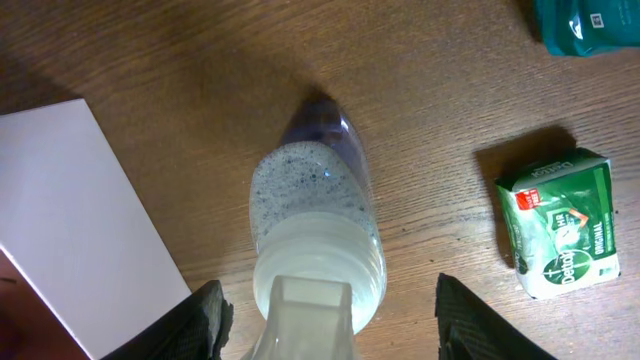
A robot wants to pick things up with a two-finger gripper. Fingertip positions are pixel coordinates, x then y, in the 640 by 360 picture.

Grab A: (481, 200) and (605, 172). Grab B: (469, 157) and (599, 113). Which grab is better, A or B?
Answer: A

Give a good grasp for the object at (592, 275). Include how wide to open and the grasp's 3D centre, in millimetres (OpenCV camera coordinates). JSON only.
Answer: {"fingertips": [[483, 231], [613, 189]], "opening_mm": 79, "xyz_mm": [148, 21, 208]}

